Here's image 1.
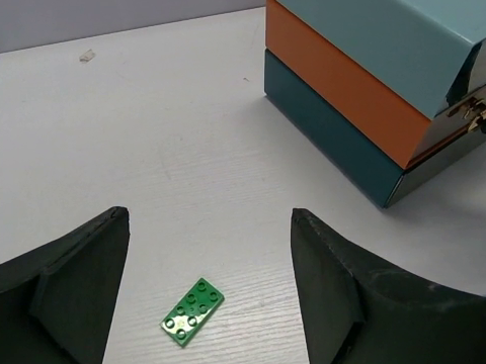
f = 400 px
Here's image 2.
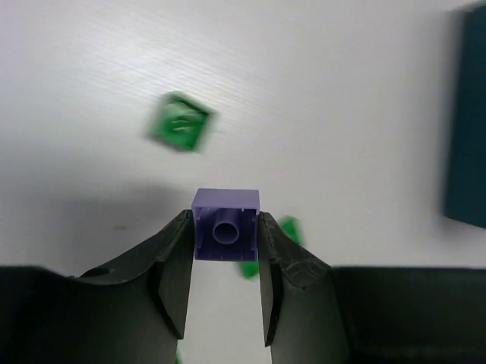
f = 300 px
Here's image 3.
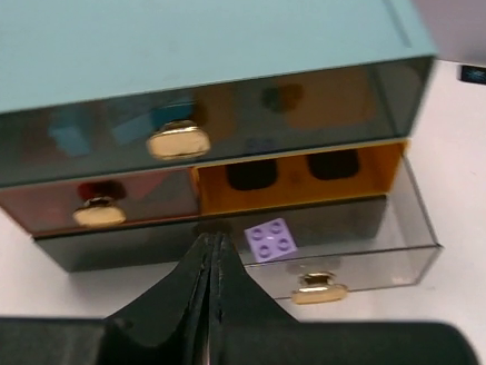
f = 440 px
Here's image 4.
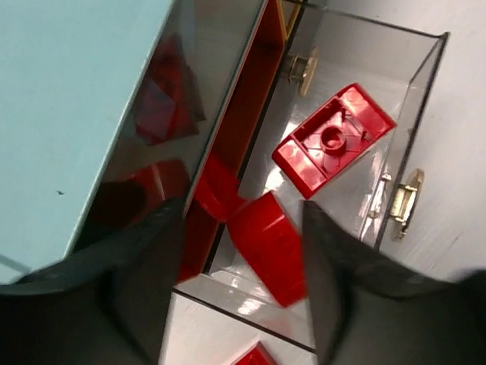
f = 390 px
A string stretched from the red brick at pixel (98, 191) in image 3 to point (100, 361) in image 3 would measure 33 centimeters.
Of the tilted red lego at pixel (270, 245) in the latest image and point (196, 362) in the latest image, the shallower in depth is the tilted red lego at pixel (270, 245) in the latest image.
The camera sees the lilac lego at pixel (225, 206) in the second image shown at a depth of 14 centimeters.
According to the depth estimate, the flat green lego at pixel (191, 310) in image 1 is 40 centimeters from the camera.
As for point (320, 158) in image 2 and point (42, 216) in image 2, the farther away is point (320, 158) in image 2.
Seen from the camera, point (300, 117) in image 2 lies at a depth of 27 centimeters.
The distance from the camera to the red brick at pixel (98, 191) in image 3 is 35 centimeters.
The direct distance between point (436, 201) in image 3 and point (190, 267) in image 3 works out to 43 centimeters.
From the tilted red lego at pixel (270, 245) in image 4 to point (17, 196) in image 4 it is 14 centimeters.
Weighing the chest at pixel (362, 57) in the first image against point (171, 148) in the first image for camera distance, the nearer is the chest at pixel (362, 57) in the first image.
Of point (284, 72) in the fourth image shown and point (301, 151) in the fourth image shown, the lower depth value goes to point (301, 151) in the fourth image shown.
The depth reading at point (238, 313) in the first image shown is 41 centimeters.
